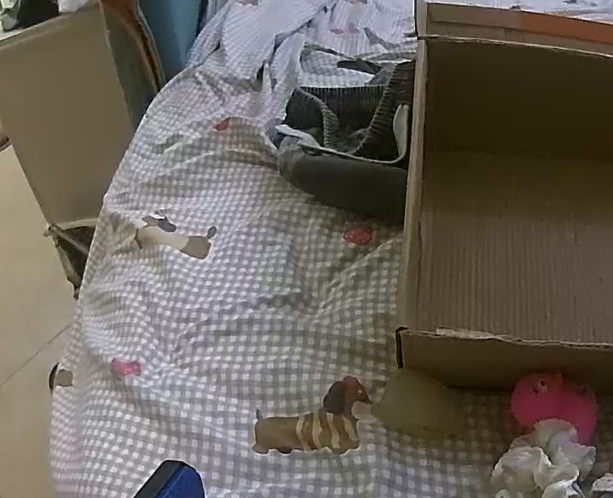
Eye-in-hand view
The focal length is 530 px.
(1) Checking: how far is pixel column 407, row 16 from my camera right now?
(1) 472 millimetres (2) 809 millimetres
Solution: 2
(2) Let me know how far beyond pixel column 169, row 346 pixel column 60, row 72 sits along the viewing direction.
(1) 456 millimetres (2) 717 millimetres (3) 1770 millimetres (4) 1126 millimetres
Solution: 1
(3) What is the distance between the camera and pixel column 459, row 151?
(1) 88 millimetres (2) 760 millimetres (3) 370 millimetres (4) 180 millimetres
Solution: 3
